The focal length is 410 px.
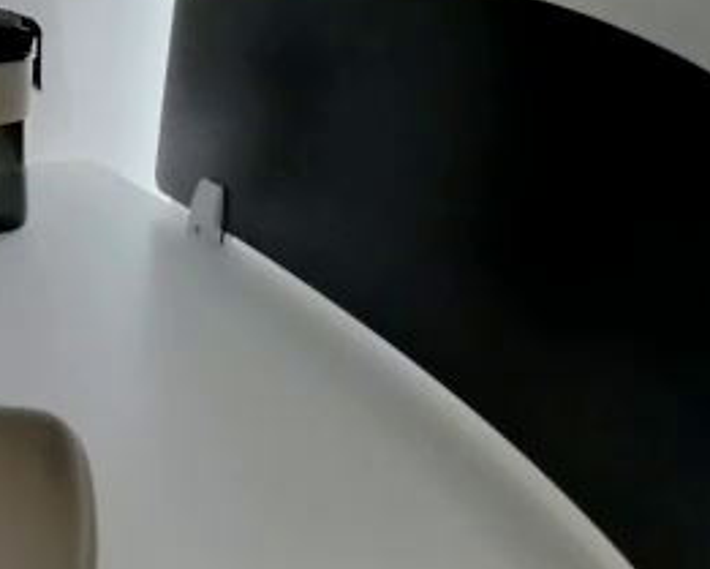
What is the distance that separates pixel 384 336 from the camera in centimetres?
32.6

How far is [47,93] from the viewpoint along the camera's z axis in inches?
19.38

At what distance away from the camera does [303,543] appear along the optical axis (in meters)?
0.173

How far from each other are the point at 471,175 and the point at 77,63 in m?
0.581

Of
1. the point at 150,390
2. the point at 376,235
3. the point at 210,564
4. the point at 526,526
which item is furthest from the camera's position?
the point at 376,235

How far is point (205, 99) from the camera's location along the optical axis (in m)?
0.383

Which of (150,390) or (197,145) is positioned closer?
(150,390)

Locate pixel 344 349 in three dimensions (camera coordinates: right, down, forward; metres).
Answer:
(-0.007, 0.050, 0.331)

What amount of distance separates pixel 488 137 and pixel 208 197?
258 mm

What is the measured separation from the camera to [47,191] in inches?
16.17

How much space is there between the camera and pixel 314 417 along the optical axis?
0.824ft

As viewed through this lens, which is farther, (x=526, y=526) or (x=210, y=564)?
(x=526, y=526)

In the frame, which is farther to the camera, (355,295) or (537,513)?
(355,295)

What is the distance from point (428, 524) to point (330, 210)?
227mm

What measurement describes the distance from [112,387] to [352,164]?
0.227 meters

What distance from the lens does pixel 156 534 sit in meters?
0.140

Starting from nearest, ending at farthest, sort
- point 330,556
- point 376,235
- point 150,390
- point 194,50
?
point 330,556
point 150,390
point 376,235
point 194,50

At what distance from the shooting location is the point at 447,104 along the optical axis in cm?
27.2

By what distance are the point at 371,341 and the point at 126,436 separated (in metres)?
0.224

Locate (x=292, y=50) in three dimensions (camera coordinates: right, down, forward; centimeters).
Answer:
(-3.5, -18.3, 32.1)

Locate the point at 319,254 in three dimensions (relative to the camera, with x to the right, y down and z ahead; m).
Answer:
(-0.028, -0.024, 0.348)

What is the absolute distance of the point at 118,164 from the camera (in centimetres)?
63.6

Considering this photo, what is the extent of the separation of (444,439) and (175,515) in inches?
7.71
